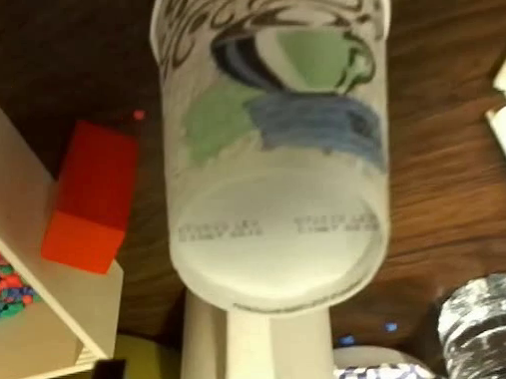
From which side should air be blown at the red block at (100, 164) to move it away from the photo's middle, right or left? right
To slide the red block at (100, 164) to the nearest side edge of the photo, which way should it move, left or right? left
